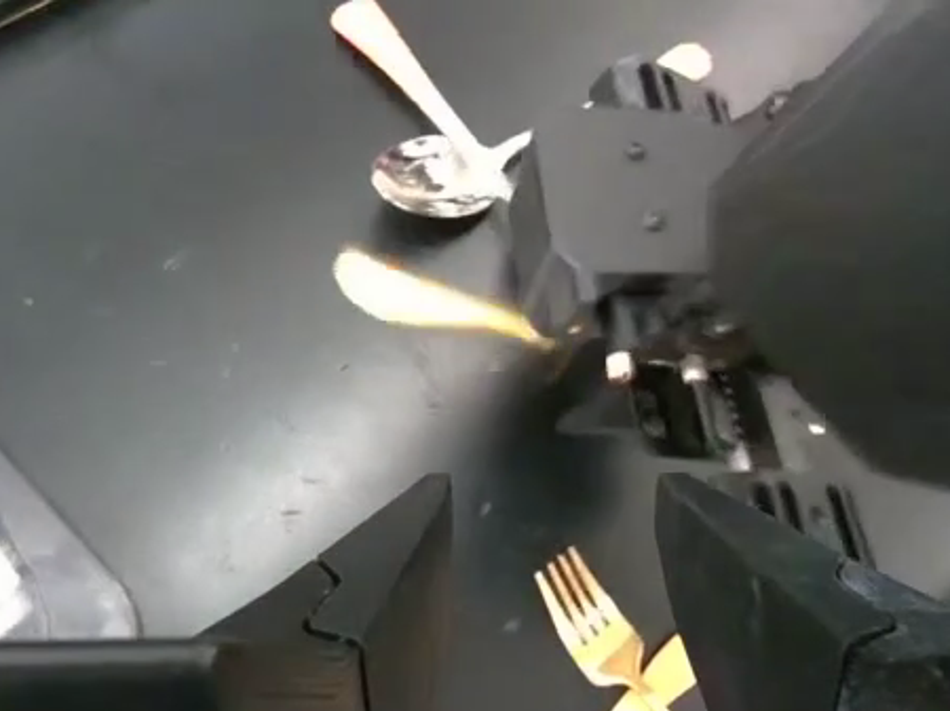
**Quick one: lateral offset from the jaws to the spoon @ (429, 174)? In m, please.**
0.037 metres to the left

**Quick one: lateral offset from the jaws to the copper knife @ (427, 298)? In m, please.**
0.039 metres to the left

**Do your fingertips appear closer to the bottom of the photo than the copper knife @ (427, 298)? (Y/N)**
Y

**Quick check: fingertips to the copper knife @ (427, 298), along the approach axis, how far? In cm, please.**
18.5 centimetres

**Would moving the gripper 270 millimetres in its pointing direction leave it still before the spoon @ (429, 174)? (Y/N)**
N

